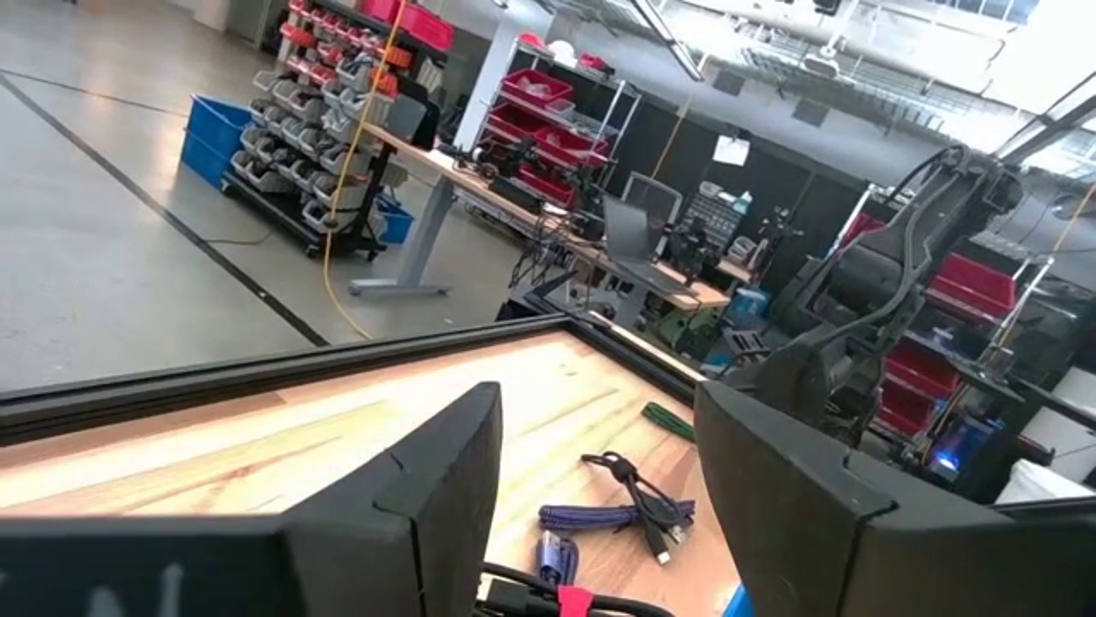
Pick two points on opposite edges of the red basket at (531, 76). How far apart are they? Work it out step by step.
Actual span ≈ 54.7 cm
Opposite edges: (508, 76), (559, 97)
Span in the image = √((559 - 508)² + (97 - 76)²) = 55 px
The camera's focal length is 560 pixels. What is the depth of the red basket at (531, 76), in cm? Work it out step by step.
Distance from the camera = focal length × actual span / span in the image = 560 × 54.7 / 55 = 556.9 cm
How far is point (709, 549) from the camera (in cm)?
46.7
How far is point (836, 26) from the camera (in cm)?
408.6
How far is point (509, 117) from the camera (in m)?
5.249
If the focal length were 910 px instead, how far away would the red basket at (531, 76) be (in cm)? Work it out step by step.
Distance from the camera = focal length × actual span / span in the image = 910 × 54.7 / 55 = 905.0 cm
